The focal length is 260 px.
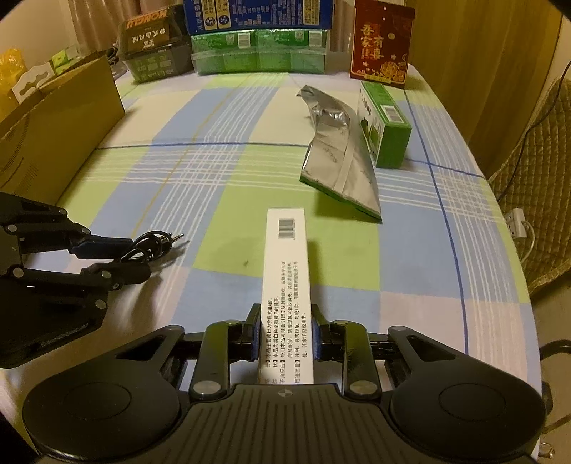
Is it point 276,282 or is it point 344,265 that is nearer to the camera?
point 276,282

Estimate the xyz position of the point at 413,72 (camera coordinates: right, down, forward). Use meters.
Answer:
(0.297, -0.405, 0.467)

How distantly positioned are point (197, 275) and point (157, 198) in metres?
0.112

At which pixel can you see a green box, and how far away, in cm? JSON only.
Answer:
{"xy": [383, 124], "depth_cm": 22.9}

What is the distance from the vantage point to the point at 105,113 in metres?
0.332

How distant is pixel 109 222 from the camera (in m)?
0.241

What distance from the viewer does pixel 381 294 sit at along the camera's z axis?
19.0cm

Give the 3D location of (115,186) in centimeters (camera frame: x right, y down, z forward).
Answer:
(-20.7, -7.5, 27.5)

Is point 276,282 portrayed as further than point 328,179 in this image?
No

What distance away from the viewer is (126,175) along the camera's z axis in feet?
0.936

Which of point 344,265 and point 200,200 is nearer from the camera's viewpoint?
point 344,265

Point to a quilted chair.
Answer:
(535, 200)

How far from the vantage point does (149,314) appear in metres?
0.183

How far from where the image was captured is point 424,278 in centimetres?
19.6

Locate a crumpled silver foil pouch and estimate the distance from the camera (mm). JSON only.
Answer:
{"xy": [339, 156], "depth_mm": 218}

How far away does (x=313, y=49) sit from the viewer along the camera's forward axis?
383 millimetres

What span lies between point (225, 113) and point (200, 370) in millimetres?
370

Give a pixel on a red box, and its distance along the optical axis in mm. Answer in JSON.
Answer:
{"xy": [381, 42], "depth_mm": 330}

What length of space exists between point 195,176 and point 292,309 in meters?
0.210

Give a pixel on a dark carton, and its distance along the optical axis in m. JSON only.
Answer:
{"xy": [153, 46], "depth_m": 0.390}

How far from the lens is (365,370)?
0.065m

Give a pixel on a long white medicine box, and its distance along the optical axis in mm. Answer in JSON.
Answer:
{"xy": [286, 278], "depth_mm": 136}

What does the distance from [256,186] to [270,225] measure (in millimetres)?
113
